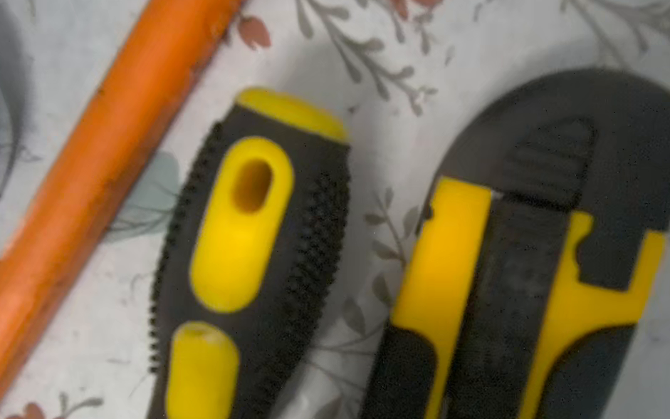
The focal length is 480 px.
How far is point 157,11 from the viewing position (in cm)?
8.6

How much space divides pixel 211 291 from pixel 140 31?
43 mm

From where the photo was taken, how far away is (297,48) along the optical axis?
0.09 m

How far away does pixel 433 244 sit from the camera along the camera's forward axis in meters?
0.07

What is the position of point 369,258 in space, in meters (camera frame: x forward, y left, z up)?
(0.091, -0.007, -0.009)

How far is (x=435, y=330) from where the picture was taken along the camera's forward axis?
0.07m

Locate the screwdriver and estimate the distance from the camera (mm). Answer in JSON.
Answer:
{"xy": [239, 298], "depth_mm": 70}

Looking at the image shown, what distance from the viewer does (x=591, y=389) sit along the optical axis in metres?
0.07

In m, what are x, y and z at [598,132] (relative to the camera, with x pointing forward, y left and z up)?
(0.068, -0.040, 0.011)

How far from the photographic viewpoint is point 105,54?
0.10 m

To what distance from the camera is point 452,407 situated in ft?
0.24

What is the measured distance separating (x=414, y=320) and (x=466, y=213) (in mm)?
18

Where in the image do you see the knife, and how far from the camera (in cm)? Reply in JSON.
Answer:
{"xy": [520, 298], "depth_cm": 6.9}

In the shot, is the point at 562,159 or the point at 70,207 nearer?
the point at 562,159

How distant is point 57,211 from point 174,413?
1.55 inches

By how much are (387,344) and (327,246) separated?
18mm

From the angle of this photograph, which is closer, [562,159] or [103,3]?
[562,159]

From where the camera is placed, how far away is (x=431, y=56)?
3.49 inches
